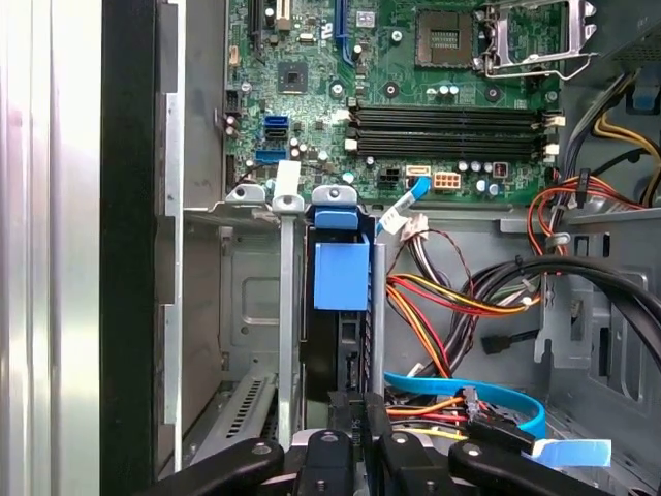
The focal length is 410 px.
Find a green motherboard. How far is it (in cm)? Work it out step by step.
Location: (366, 87)
Edge pixels: (226, 101), (558, 101)
Size in pixels = 558 - 226 = 332 px
Physical size ≈ 24.0 cm
Distance from the camera = focal length × physical size / size in pixels = 410 × 24.0 / 332 = 29.6 cm
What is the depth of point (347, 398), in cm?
15.0
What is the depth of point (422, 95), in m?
0.30
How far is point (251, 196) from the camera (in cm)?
15.5
